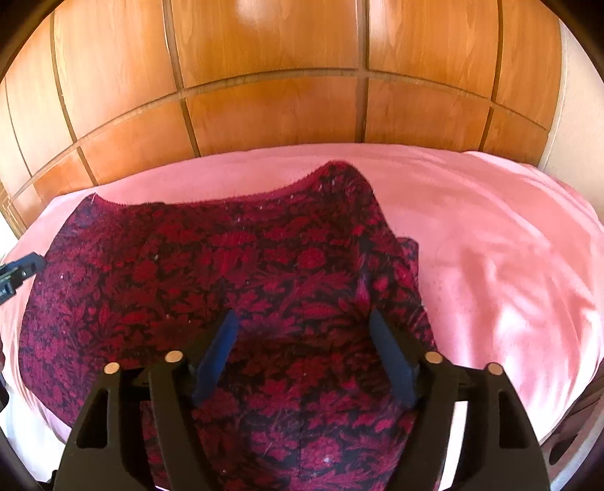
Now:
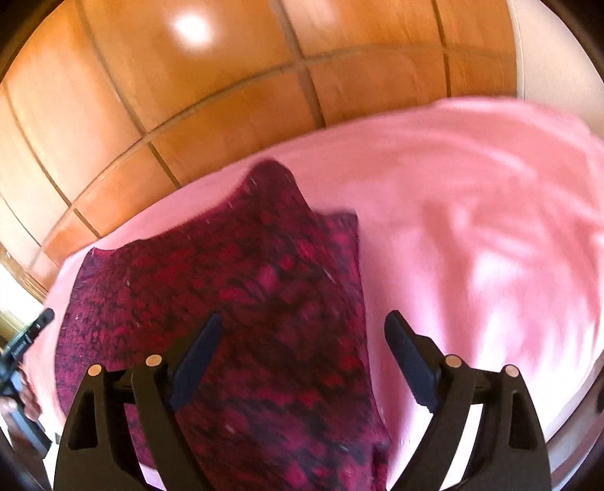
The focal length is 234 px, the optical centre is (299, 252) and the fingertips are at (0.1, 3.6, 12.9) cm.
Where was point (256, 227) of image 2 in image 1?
[335, 233]
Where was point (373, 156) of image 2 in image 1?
[419, 188]
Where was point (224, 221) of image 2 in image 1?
[286, 214]
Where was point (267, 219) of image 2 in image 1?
[357, 227]
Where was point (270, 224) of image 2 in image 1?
[361, 235]
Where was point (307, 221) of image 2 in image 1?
[394, 242]
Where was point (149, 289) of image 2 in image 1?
[187, 272]
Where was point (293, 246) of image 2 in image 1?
[389, 265]
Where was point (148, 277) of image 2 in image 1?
[186, 257]
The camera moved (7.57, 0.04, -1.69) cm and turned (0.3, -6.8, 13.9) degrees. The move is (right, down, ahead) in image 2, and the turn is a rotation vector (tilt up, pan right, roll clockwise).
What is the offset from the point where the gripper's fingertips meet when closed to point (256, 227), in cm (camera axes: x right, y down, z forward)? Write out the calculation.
Match in image 1: (335, 233)
Lens distortion: small
Without the rotation = (335, 233) rotated by (-0.3, 6.8, -13.9) degrees = (358, 222)
Shift in x = 358 - 256 = 102 px
Pixels from centre = 358 - 299 = 59 px
Depth = (focal length * move right - pixels from centre * move ahead) / shift = (234 * 7.57 - 59 * (-1.69)) / 102 = (1771.38 - (-99.71)) / 102 = 1871.09 / 102 = 18.3 cm
Right of the camera = (x - centre x) * depth / focal length = (256 - 299) * 18.3 / 234 = -3.4 cm
Down from the camera = (y - centre y) * depth / focal length = (227 - 252) * 18.3 / 234 = -2.0 cm
Offset = (right, down, depth) - fingertips = (-3.4, -2.0, 18.3) - (0.1, 3.6, 12.9) = (-3.5, -5.6, 5.4) cm
Is that point where the fingertips would close? no
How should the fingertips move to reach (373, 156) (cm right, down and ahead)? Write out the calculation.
Match in image 1: (419, 188)
Lens distortion: too large to triangulate
Depth ≈ 29.7 cm
Right of the camera ≈ 10.3 cm
Down from the camera ≈ -13.5 cm
Offset = (right, down, depth) - fingertips = (10.3, -13.5, 29.7) - (0.1, 3.6, 12.9) = (10.2, -17.1, 16.8) cm
Is that point where the fingertips would close? no
